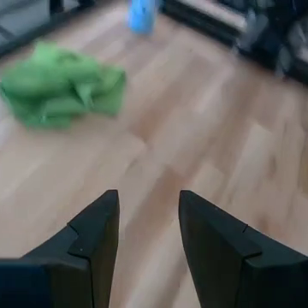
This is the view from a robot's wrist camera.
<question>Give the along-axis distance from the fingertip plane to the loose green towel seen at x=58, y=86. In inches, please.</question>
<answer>12.0 inches</answer>
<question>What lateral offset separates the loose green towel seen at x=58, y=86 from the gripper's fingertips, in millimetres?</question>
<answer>left: 108 millimetres</answer>
